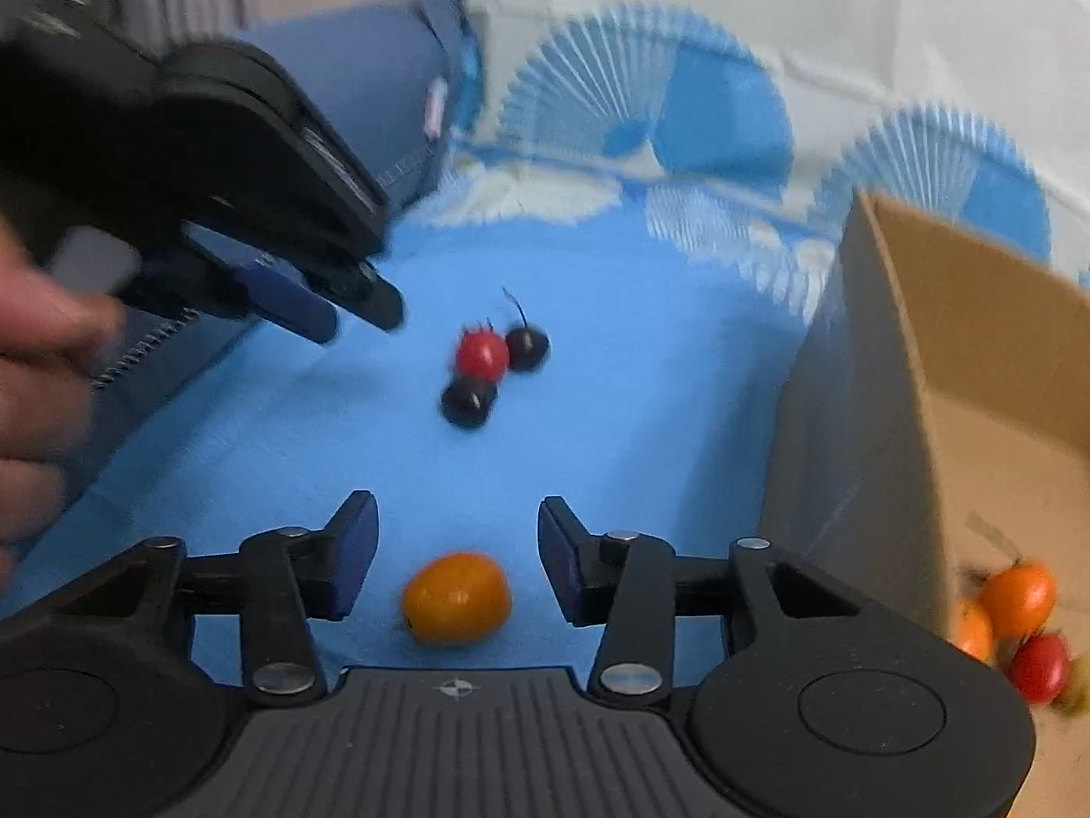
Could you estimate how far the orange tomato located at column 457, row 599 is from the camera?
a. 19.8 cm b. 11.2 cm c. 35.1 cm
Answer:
a
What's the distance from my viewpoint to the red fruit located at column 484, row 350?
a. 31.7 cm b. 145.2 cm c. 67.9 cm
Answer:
a
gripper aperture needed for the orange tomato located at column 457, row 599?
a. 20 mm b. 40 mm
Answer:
b
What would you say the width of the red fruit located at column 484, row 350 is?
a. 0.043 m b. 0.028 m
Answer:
b
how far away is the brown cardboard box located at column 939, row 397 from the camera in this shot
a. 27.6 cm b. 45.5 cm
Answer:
a
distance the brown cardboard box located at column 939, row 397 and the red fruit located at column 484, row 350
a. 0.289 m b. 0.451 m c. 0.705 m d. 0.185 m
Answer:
a
